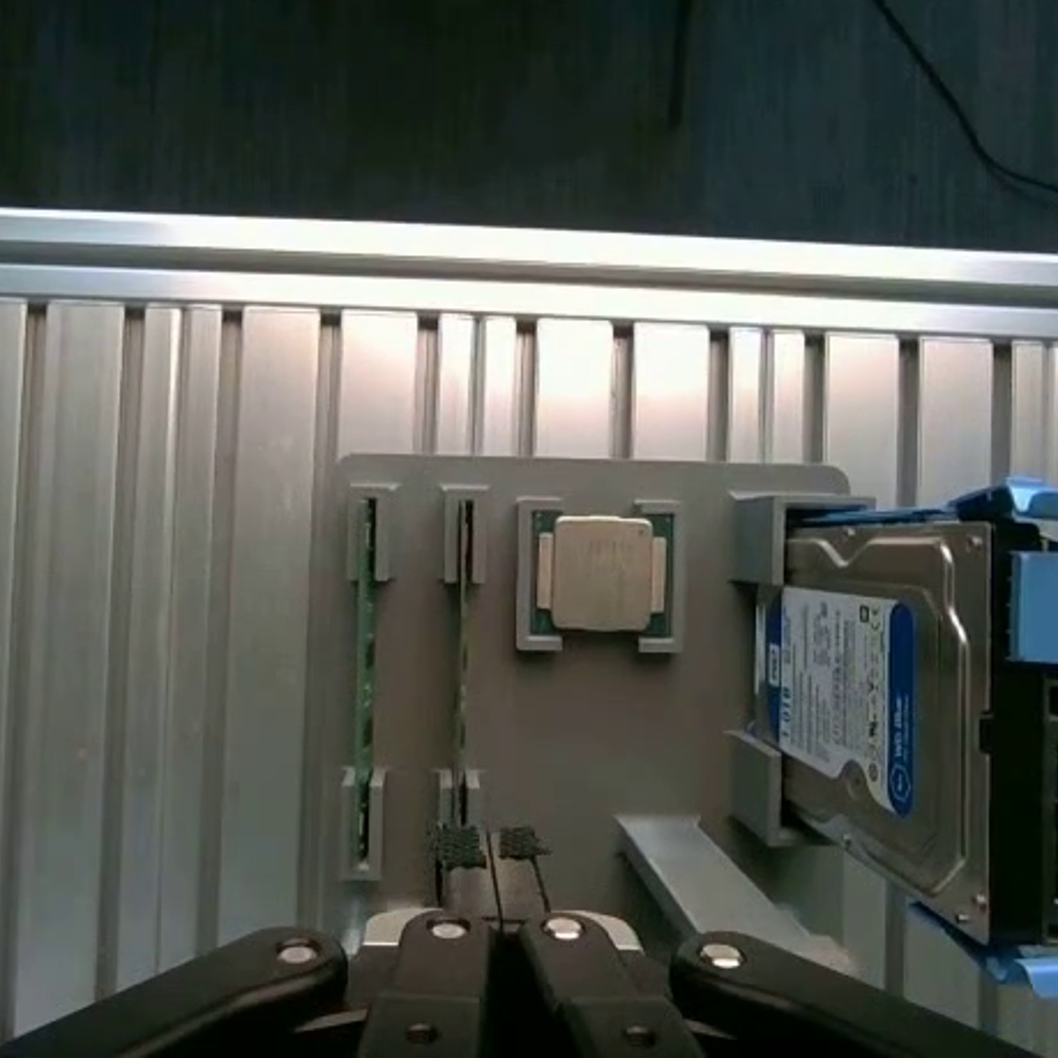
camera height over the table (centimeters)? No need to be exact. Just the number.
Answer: 37
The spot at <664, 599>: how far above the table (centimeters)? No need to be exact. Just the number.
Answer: 2
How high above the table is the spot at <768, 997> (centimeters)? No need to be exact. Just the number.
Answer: 27
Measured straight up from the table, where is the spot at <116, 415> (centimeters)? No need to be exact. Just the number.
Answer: 0
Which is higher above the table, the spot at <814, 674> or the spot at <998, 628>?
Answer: spot at <998, 628>
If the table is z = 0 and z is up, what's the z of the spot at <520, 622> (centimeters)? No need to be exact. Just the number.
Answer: 2
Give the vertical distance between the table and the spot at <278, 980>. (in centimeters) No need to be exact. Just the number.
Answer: 27
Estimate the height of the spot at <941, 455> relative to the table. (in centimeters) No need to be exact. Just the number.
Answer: 0
